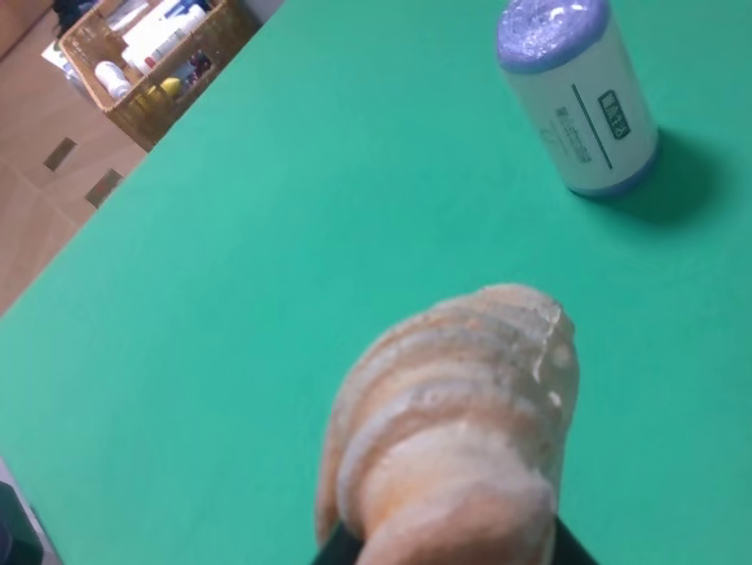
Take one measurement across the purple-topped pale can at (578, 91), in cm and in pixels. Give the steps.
Actual size ≈ 6.1 cm
Edges: (525, 111), (632, 71)
Size in pixels = √((632 − 525)² + (111 − 71)²) = 114 px
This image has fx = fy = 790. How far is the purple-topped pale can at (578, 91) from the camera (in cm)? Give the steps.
Depth = focal length × actual size ÷ size in pixels = 790 × 6.1 ÷ 114 = 42.3 cm
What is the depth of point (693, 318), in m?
0.43
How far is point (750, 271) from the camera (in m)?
0.43
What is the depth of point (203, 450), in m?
0.54
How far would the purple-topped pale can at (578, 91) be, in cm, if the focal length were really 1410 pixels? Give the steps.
Depth = focal length × actual size ÷ size in pixels = 1410 × 6.1 ÷ 114 = 75.4 cm
